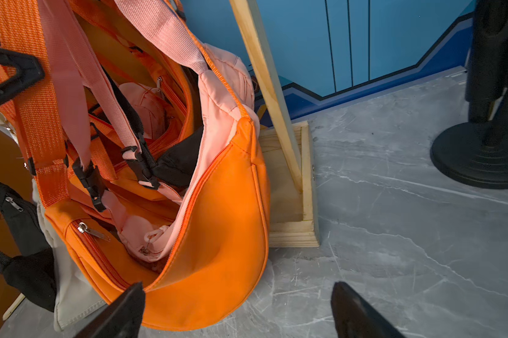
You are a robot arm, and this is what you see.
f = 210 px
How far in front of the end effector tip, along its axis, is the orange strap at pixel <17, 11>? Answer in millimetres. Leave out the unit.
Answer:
121
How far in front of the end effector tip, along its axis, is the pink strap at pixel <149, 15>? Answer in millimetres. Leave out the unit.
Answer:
188
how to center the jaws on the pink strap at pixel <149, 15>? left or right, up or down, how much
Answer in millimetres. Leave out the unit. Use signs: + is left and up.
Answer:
91, 132
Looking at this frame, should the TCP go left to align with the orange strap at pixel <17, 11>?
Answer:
yes
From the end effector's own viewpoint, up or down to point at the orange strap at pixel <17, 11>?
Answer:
up
